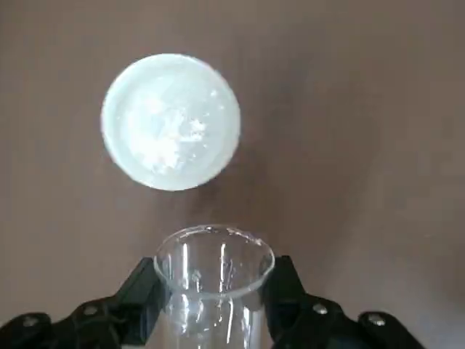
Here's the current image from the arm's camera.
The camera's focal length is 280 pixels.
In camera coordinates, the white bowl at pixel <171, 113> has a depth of 263 mm.
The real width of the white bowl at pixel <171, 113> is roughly 120 mm.
